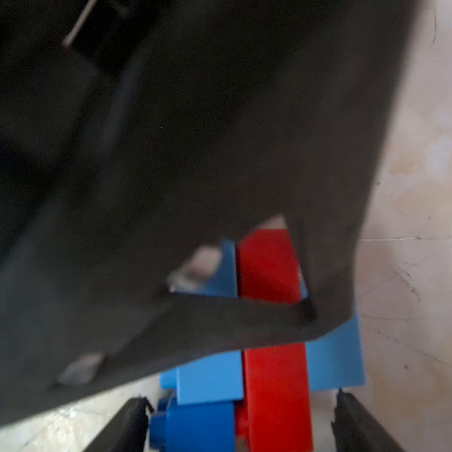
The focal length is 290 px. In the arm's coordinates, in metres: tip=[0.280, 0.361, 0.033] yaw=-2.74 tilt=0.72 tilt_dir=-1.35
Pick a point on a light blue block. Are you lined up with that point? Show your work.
Light blue block: pixel (207, 380)
Spot straight below the gripper: (238, 420)
Gap right in the image ≈ -0.012 m
Gap up in the image ≈ 0.014 m
Image right, in the arm's axes = (cos(yaw), sin(yaw)) = (cos(-2.74), sin(-2.74)) = (-0.920, -0.391)
Image up, in the arm's axes = (-sin(yaw), cos(yaw)) = (0.391, -0.920)
Move = gap right * image right + gap up * image up = -0.012 * (-0.920, -0.391) + 0.014 * (0.391, -0.920) = (0.017, -0.008) m
New position = tip + move = (0.280, 0.361) + (0.017, -0.008) = (0.297, 0.353) m
Length of the move = sqrt(0.017^2 + (-0.008)^2) = 0.019 m
Lined up (within 0.02 m)? 0.019 < 0.02, so yes
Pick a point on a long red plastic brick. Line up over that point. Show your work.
Long red plastic brick: pixel (273, 414)
Spot straight below the gripper: (238, 420)
Gap right in the image ≈ 0.009 m
Gap up in the image ≈ 0.004 m
Image right, in the arm's axes = (cos(yaw), sin(yaw)) = (cos(-2.74), sin(-2.74)) = (-0.920, -0.391)
Image up, in the arm's axes = (-sin(yaw), cos(yaw)) = (0.391, -0.920)
Move = gap right * image right + gap up * image up = 0.009 * (-0.920, -0.391) + 0.004 * (0.391, -0.920) = (-0.007, -0.007) m
New position = tip + move = (0.280, 0.361) + (-0.007, -0.007) = (0.273, 0.354) m
Length of the move = sqrt((-0.007)^2 + (-0.007)^2) = 0.010 m
Lined up before the move (within 0.02 m)? 0.010 < 0.02, so yes
